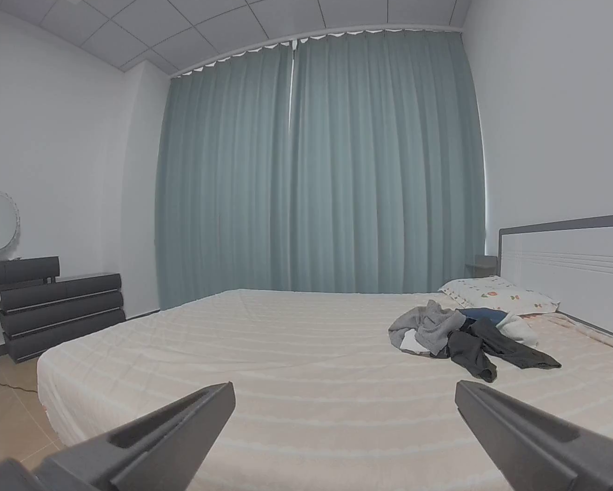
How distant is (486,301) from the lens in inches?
35.31

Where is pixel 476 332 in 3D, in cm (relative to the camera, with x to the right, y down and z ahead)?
(52.8, 26.7, 60.6)

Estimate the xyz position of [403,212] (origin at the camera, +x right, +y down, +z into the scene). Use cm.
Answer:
(77.3, -27.8, 185.4)

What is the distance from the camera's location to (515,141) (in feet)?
3.743

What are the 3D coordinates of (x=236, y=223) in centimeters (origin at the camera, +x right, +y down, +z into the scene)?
(-66.6, -20.9, 227.7)

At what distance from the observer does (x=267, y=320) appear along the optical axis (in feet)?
3.471

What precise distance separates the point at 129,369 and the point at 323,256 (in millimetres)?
1637

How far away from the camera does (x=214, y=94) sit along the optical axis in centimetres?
240.1

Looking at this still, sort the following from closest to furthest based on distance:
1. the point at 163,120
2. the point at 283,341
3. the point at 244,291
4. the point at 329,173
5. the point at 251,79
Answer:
the point at 283,341
the point at 244,291
the point at 329,173
the point at 251,79
the point at 163,120

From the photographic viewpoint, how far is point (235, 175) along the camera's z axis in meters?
2.286

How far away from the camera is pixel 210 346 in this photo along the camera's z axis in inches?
29.83

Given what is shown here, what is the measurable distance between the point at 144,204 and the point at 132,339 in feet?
7.214

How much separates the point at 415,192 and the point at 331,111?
3.395 ft

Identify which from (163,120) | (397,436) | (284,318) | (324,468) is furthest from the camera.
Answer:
(163,120)

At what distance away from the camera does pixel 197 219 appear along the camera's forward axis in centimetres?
241.0

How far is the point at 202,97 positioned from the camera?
8.032 feet

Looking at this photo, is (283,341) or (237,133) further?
(237,133)

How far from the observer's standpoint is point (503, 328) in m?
0.597

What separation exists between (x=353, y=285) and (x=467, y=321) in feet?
4.293

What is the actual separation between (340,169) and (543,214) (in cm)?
152.0

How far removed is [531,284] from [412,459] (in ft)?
4.209

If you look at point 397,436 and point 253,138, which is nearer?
point 397,436

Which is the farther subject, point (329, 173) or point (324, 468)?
point (329, 173)
